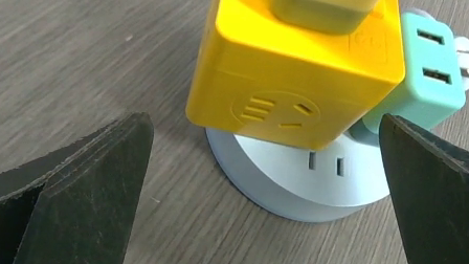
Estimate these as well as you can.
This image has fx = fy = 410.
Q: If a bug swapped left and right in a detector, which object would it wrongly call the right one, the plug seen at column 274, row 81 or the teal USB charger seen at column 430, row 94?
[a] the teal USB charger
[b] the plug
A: b
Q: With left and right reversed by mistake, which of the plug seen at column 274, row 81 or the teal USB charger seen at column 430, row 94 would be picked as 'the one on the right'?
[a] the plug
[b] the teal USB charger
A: a
